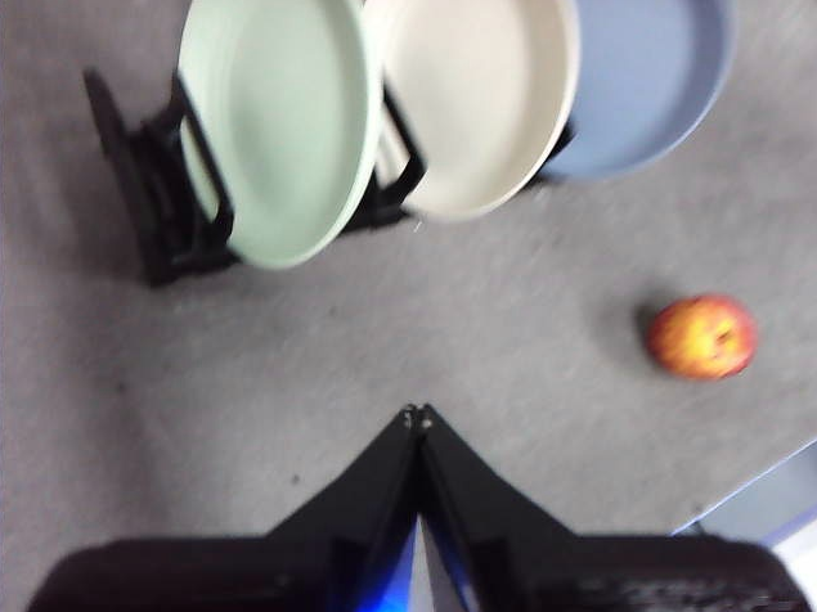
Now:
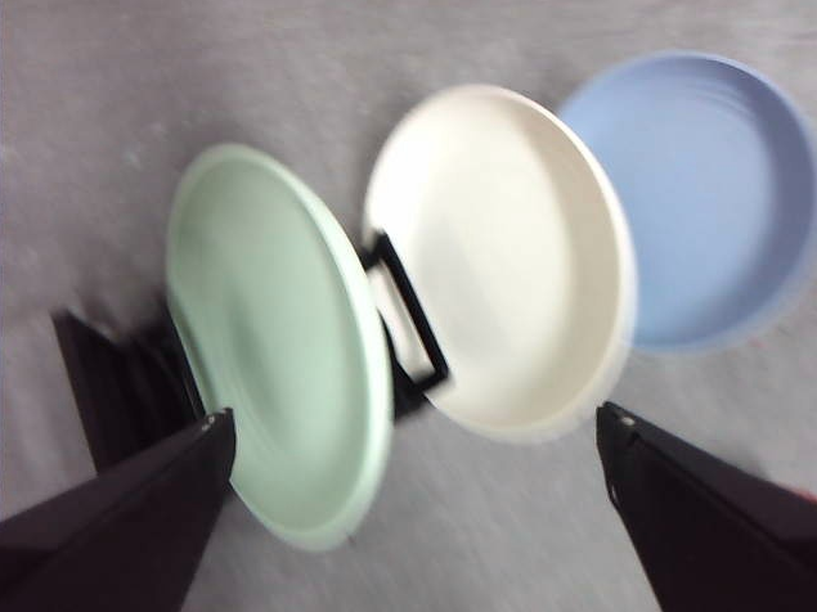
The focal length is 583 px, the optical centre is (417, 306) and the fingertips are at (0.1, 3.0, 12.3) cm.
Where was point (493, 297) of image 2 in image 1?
[463, 103]
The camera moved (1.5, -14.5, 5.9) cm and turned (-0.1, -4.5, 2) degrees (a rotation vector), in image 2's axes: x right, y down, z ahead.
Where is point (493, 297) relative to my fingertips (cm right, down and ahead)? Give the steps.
Match in image 1: (463, 103)
Lens distortion: small
Corrected for the turn = (463, 103) rotated by (0.1, 4.5, -2) degrees = (502, 98)
Shift in y = 98 - 297 = -199 px
Pixels from centre = 98 - 306 = -208 px
Depth = (focal length * move down - pixels from centre * move ahead) / shift = (583 * (-14.5) - (-208) * 5.9) / (-199) = (-8453.5 - (-1227.2)) / (-199) = -7226.3 / (-199) = 36.3 cm
Right of the camera = (x - centre x) * depth / focal length = (493 - 417) * 36.3 / 583 = 4.7 cm
Down from the camera = (y - centre y) * depth / focal length = (297 - 306) * 36.3 / 583 = -0.6 cm
Offset = (right, down, depth) - fingertips = (4.7, -0.6, 36.3) - (0.1, 3.0, 12.3) = (4.6, -3.6, 24.0) cm
Would closing now pinch that exact spot? no
